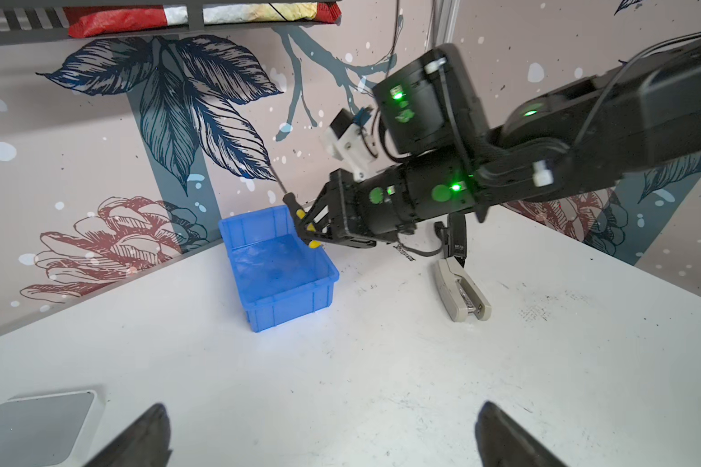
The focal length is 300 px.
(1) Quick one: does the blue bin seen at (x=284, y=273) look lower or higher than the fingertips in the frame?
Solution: higher
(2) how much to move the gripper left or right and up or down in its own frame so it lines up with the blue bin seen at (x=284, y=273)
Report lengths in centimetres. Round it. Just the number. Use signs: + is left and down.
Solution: (6, 18)
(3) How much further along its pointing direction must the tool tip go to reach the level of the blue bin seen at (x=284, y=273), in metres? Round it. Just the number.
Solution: 0.36
